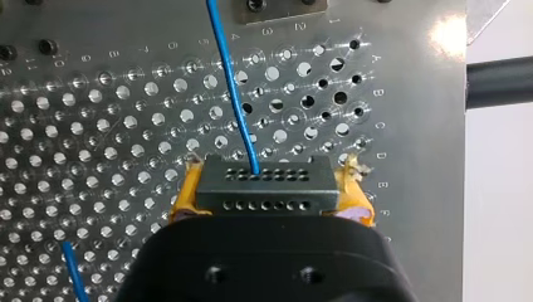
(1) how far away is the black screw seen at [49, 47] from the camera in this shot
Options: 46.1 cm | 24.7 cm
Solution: 24.7 cm
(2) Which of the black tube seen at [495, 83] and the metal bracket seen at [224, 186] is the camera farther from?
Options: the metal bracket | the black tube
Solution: the black tube
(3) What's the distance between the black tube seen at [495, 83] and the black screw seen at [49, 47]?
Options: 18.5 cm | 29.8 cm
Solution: 29.8 cm
